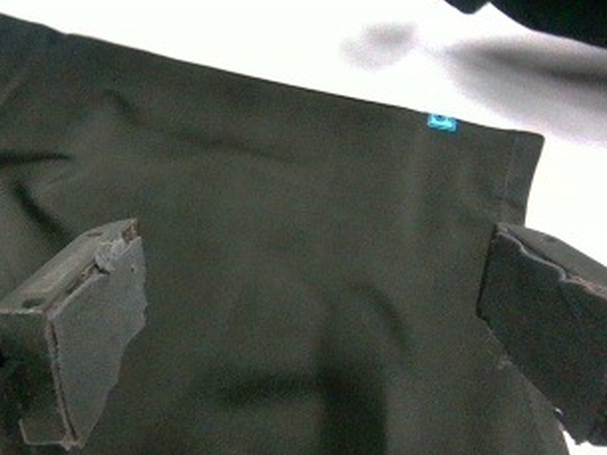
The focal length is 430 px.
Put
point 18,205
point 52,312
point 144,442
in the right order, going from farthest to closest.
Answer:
point 18,205 > point 144,442 > point 52,312

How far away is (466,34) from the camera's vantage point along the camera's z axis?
0.256 m

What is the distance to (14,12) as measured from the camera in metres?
0.216

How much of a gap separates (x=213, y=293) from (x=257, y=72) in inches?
4.75

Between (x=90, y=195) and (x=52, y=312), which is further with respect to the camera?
(x=90, y=195)

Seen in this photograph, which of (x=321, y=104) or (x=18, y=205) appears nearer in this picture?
(x=18, y=205)

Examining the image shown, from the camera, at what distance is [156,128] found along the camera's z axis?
0.611 ft

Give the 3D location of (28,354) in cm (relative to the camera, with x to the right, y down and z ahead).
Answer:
(-4.1, 1.9, 6.1)

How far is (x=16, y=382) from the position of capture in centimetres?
6.1

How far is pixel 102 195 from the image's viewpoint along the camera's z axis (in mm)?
167

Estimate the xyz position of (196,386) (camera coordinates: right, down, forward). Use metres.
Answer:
(-0.035, 0.052, 0.137)

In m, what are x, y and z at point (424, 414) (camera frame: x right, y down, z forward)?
(0.041, 0.064, 0.149)

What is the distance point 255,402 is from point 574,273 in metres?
0.102

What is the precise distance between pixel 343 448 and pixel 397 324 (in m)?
0.048

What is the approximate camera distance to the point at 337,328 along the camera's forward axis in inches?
6.31

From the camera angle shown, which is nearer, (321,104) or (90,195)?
(90,195)

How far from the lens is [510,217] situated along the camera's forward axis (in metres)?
0.197

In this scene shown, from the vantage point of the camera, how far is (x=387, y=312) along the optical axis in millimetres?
166

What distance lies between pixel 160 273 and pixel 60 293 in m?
0.090

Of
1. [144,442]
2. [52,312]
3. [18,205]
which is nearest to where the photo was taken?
[52,312]

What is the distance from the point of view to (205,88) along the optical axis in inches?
7.91

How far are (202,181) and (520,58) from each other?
0.197m

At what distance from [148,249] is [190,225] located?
0.061ft
